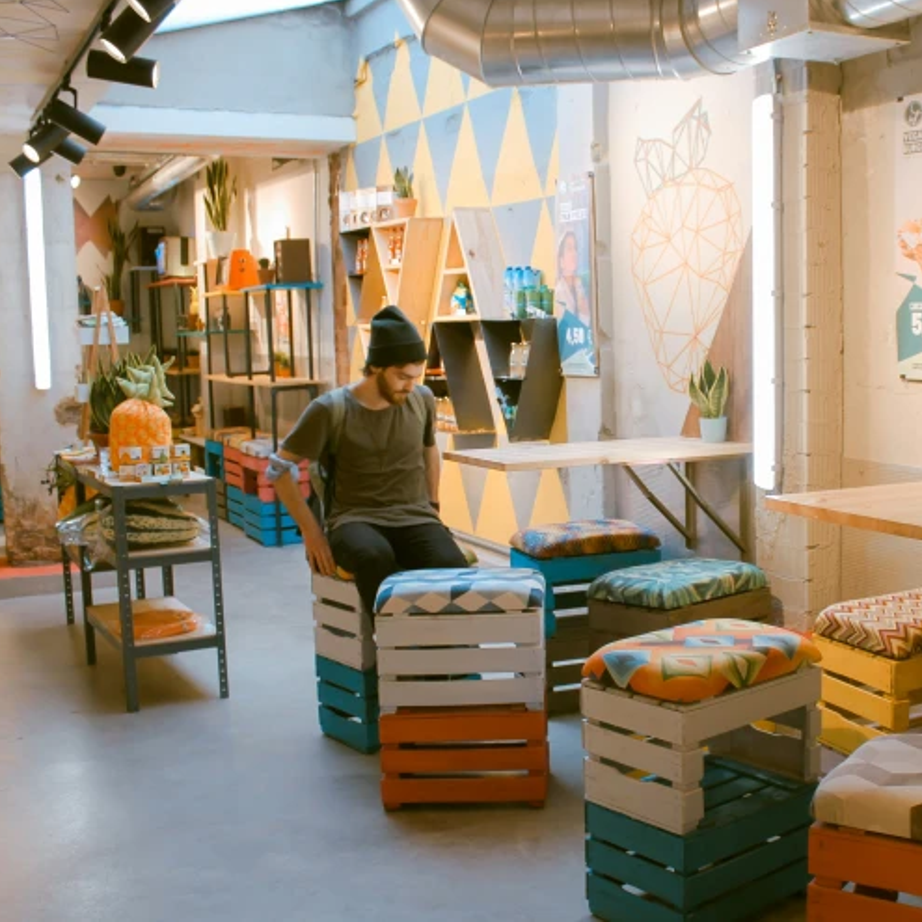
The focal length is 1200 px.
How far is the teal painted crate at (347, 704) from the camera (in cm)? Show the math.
Edge pixels: (316, 655), (374, 752)
Real span ≈ 38.8 cm
Apparent span = √((374 - 316)² + (752 - 655)²) = 113 px
Distance = focal length × real span / apparent span = 1200 × 38.8 / 113 = 412.0 cm
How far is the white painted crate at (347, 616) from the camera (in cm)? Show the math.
Edge pixels: (341, 578), (345, 666)
Real span ≈ 30.3 cm
Apparent span = √((345 - 341)² + (666 - 578)²) = 88 px
Distance = focal length × real span / apparent span = 1200 × 30.3 / 88 = 413.2 cm
